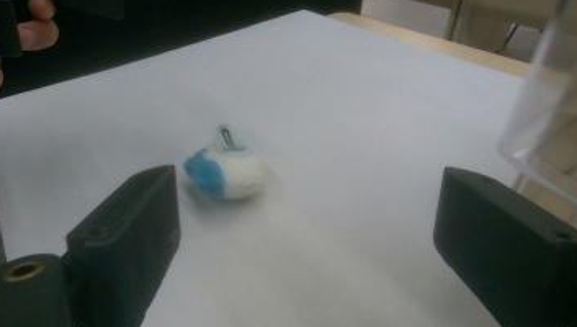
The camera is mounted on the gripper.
> quick q: the puff at pixel column 224, row 170 under 40 cm from the cam? (Y/N)
Y
> For the surface at column 417, row 282 and the surface at column 407, row 152, whose distance to the camera is larger?
the surface at column 407, row 152
> distance camera the surface at column 443, row 90
[centimeters]
approximately 39.3 cm
> What depth would a depth sensor at the camera report for the surface at column 18, row 198? [centimeters]
approximately 27.8 cm
> Estimate depth: the surface at column 553, row 239. [centimeters]
approximately 6.4 cm
> Guess how far the surface at column 183, row 314 is from the lens. [centimeters]
approximately 20.1 cm
